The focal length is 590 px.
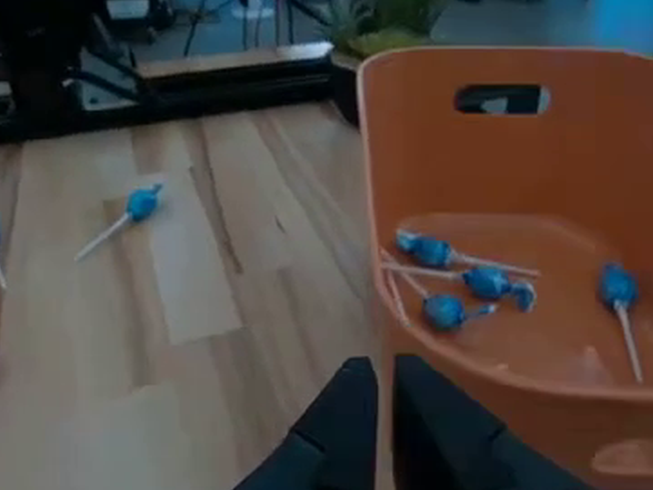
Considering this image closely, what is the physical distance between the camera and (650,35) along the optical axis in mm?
3374

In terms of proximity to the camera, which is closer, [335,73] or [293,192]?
[293,192]

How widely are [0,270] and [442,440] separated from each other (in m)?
0.379

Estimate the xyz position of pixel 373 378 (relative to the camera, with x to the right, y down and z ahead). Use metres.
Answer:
(0.007, 0.021, 0.094)

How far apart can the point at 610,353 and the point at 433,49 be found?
202 mm

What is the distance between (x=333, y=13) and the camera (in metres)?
0.546

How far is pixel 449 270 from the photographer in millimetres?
378

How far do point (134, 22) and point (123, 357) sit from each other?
3.747 metres

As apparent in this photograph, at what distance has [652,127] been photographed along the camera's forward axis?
1.187 feet

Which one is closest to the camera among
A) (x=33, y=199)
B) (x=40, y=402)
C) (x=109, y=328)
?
(x=40, y=402)

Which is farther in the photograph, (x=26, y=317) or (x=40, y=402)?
(x=26, y=317)

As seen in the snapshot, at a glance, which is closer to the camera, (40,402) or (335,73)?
(40,402)

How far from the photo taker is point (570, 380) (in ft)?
0.993

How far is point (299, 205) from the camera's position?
44.5 centimetres

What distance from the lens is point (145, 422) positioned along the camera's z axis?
0.278 m

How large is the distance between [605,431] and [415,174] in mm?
259

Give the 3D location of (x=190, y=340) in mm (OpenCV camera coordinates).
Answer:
(-76, 53, 324)

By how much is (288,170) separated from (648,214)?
0.262 m

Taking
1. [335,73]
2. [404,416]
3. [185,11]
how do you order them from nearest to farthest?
[404,416] < [335,73] < [185,11]

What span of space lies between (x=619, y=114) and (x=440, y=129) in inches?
4.39

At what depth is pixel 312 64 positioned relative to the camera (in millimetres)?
633

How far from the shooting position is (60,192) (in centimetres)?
45.6

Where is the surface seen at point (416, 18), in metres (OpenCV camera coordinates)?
(0.081, -0.203, 0.545)
